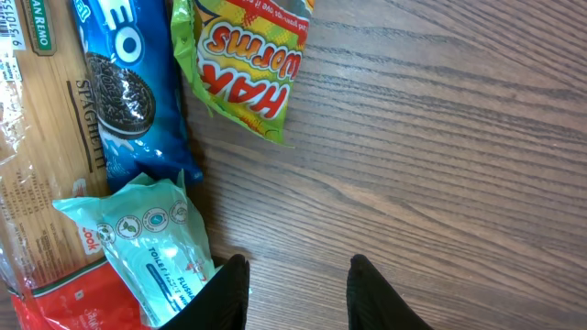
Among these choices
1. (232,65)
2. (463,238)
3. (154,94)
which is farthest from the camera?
(463,238)

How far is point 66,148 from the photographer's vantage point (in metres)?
0.170

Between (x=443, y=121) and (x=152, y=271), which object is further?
(x=443, y=121)

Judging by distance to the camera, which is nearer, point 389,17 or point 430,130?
point 389,17

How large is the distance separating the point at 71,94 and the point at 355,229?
8.30 inches

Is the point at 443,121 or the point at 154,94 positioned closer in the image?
the point at 154,94

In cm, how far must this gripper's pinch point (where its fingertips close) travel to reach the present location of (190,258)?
11.3

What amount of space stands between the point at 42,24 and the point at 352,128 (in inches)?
7.27

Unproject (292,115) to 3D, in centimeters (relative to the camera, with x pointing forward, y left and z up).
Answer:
(20.7, 0.2, 3.4)

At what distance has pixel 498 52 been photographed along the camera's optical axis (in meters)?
0.202

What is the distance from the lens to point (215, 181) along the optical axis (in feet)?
0.716

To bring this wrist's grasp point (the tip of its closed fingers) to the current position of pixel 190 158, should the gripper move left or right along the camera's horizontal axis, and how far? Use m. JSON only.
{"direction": "left", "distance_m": 0.066}

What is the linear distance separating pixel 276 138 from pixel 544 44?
195mm

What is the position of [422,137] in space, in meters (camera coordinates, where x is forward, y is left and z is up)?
(0.218, -0.094, 0.021)

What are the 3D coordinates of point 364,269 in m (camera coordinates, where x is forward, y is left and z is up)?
(0.081, -0.019, -0.028)

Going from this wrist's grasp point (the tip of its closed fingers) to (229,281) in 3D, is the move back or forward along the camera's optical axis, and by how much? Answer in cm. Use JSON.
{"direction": "back", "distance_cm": 2.1}

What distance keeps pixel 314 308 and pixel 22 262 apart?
0.209 metres

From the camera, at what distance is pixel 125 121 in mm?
164

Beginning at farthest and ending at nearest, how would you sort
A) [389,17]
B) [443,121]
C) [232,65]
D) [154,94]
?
[443,121], [389,17], [154,94], [232,65]

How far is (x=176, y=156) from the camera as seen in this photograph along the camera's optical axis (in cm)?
18.2

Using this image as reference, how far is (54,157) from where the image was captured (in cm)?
16.7

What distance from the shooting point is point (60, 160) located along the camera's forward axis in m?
0.169

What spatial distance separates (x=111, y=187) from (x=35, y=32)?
9.1 centimetres

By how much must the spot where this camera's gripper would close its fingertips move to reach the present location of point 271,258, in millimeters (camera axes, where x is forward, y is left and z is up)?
(148, 19, -42)

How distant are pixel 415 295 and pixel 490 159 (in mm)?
135

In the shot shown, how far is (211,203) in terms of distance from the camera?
224 mm

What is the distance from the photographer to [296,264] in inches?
9.72
